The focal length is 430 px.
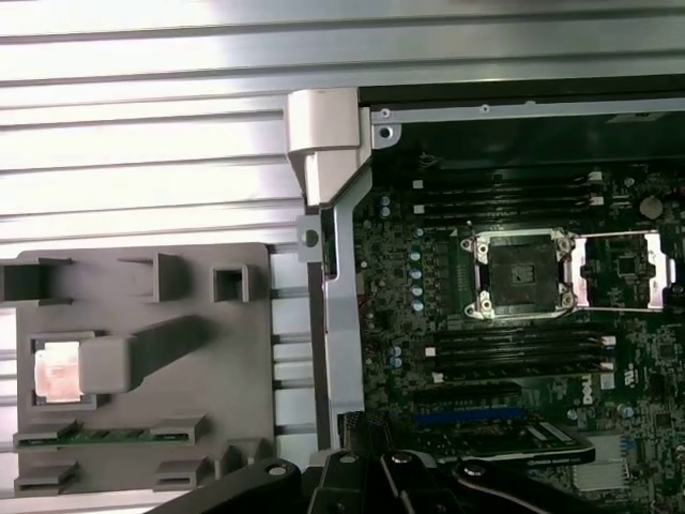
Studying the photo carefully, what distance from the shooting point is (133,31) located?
0.375m

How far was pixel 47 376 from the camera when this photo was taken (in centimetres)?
34.6

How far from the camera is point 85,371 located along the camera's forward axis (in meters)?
0.225

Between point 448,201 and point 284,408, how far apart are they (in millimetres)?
228

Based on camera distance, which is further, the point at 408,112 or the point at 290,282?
the point at 290,282

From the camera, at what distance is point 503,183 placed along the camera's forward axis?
14.09 inches

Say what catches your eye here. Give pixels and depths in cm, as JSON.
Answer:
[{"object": "holder block", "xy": [203, 407], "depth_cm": 36.3}, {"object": "cpu", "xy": [56, 374], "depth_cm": 34.6}, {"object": "socket", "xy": [520, 274], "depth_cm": 35.6}]

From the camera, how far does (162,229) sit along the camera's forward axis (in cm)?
37.2

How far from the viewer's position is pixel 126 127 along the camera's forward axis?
0.374m

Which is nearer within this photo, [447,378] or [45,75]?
[447,378]

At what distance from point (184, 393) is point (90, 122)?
0.253 metres

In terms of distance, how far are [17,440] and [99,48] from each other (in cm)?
33.8

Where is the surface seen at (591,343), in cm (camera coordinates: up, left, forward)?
(-6.7, -20.9, 35.2)

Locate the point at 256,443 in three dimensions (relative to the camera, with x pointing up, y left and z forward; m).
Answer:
(-0.152, 0.071, 0.354)

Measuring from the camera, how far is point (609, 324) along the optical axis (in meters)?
0.358

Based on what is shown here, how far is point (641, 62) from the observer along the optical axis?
383 millimetres

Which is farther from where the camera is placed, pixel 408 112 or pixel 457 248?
pixel 457 248

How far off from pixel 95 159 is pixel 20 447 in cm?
24.5
